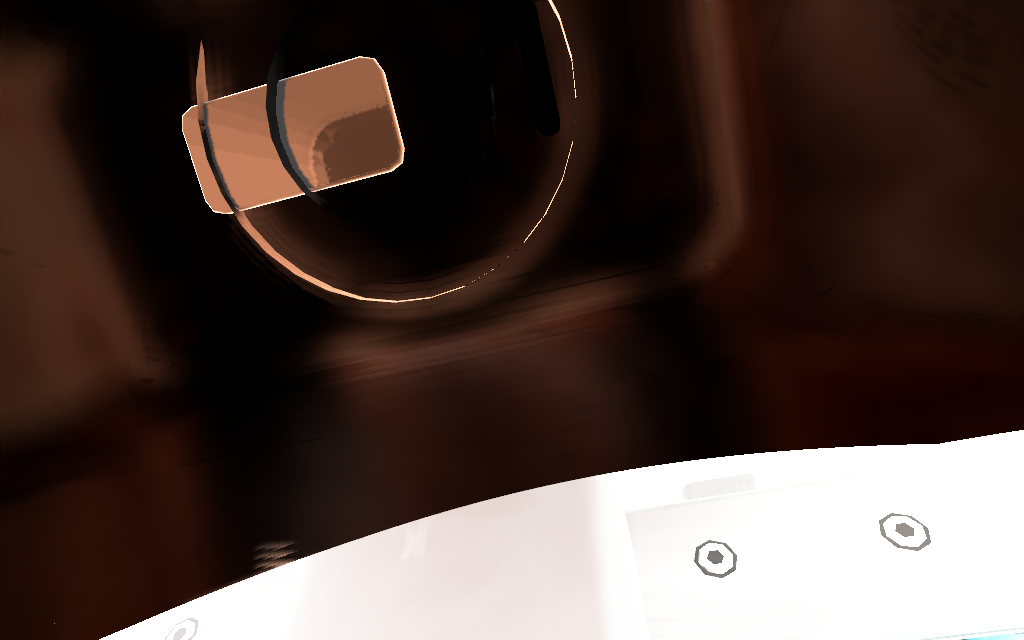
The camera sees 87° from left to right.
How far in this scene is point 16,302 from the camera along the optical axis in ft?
0.164

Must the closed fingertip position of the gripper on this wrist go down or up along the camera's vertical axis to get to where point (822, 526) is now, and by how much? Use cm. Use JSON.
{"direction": "down", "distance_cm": 2.3}

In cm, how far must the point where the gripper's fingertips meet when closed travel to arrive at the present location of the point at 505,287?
10.0

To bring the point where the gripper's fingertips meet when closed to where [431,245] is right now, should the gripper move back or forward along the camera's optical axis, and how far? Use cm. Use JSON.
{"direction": "back", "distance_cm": 9.8}

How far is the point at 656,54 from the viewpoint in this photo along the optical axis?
5.4cm

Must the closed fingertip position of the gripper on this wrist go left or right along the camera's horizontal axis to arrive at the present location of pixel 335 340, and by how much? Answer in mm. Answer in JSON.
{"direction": "left", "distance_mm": 26}

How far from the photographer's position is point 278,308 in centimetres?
6.4

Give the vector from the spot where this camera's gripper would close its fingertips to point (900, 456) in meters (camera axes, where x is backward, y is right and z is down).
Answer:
(-0.031, 0.129, 0.046)

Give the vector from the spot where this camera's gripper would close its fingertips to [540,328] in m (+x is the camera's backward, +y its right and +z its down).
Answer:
(0.106, -0.003, 0.000)

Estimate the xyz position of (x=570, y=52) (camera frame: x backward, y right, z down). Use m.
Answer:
(-0.054, 0.006, -0.027)

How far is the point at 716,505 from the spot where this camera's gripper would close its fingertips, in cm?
9.4

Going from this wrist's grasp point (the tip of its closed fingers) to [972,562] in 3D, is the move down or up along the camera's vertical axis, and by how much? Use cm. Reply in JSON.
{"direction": "down", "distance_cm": 2.4}

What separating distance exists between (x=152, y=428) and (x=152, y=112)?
36 mm

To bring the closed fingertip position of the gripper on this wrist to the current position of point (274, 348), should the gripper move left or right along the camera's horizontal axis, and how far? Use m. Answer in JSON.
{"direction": "left", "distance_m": 0.033}

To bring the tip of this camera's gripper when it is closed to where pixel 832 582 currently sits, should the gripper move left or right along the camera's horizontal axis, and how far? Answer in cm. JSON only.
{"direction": "right", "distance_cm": 2.8}

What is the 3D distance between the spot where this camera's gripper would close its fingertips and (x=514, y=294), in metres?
0.100

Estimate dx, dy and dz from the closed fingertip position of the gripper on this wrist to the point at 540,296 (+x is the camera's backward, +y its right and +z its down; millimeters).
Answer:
(101, -3, -4)

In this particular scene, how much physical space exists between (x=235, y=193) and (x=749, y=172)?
5.4 cm

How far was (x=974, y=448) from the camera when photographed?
0.610ft

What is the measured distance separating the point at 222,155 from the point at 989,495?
241 millimetres
